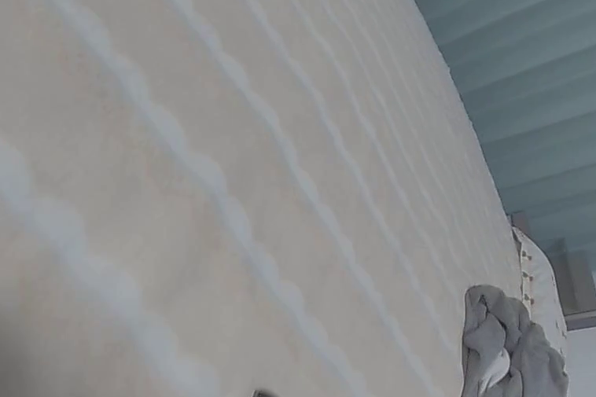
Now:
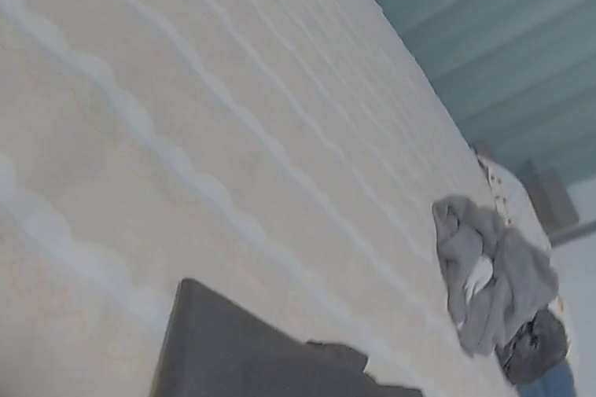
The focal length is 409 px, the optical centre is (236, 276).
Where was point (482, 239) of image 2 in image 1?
[505, 333]
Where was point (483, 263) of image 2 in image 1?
[502, 358]
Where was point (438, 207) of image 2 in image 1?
[471, 294]
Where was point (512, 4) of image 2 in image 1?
[575, 86]
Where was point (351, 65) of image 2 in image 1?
[418, 145]
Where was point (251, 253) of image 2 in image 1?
[312, 358]
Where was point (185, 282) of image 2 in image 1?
[260, 394]
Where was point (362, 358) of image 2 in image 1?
out of view
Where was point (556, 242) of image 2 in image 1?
[572, 328]
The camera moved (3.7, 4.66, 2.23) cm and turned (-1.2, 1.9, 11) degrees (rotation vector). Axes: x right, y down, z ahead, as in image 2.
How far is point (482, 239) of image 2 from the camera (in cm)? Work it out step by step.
In image 1: (505, 333)
Lens distortion: too large to triangulate
Depth by eye ≈ 48.8 cm
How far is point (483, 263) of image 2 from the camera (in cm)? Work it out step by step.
In image 1: (502, 358)
Lens distortion: too large to triangulate
Depth by eye ≈ 45.6 cm
